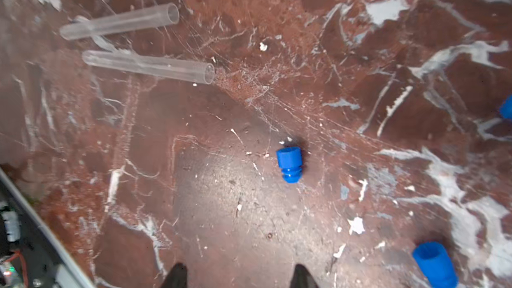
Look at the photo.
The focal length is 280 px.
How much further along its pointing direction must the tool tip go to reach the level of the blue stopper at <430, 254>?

4.2cm

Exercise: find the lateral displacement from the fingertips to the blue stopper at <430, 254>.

10.4cm right

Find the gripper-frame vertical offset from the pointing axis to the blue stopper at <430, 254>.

4.1cm down

